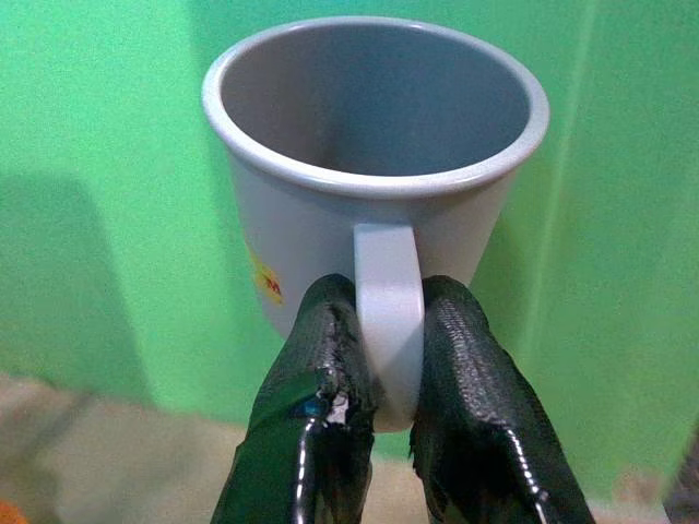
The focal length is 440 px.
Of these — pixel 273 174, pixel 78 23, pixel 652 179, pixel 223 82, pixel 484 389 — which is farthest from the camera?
pixel 78 23

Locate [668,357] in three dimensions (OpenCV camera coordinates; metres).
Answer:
(0.147, 0.046, 0.204)

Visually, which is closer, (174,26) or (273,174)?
(273,174)

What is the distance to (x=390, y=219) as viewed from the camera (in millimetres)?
86

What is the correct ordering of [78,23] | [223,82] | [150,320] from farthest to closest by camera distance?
[150,320], [78,23], [223,82]

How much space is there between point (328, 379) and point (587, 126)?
16.7cm

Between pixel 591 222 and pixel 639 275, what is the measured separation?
0.108 ft

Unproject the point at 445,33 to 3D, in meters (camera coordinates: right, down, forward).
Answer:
(0.030, -0.071, 0.140)

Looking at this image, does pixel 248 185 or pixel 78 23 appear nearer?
pixel 248 185

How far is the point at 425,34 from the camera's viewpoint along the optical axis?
142mm

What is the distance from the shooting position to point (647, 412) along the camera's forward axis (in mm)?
218

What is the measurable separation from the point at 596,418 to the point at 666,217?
110mm

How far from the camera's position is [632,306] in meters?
0.200

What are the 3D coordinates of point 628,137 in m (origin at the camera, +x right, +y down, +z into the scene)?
(0.110, -0.048, 0.175)

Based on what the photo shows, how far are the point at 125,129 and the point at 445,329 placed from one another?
229 mm

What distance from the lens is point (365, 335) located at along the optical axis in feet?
0.243

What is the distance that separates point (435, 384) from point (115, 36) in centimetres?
23.6

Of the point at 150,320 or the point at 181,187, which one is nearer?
the point at 181,187

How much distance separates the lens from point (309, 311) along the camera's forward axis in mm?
79

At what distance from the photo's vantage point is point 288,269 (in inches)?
4.48

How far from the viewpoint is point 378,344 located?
0.242ft

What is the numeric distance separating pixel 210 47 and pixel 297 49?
8.6 centimetres

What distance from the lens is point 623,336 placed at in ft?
0.679
